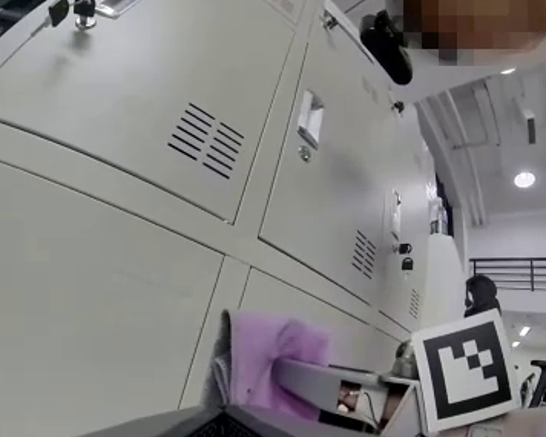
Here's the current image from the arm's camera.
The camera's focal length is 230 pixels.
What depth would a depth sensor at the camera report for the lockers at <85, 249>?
The camera is separated from the lockers at <85, 249> by 13.2 cm.
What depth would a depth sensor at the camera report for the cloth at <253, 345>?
The camera is separated from the cloth at <253, 345> by 18.7 cm.
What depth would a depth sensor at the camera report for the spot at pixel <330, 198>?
The camera is separated from the spot at pixel <330, 198> by 34.2 cm.
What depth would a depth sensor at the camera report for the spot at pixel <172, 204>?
The camera is separated from the spot at pixel <172, 204> by 18.7 cm.
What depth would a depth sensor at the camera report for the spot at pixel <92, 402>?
The camera is separated from the spot at pixel <92, 402> by 9.9 cm.
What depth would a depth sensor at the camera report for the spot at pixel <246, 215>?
The camera is separated from the spot at pixel <246, 215> by 23.6 cm.
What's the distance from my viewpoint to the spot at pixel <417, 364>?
From the viewpoint of this photo, the spot at pixel <417, 364> is 11.9 cm away.
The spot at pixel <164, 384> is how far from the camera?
Relative to the camera, the spot at pixel <164, 384> sits at a depth of 14.0 cm.
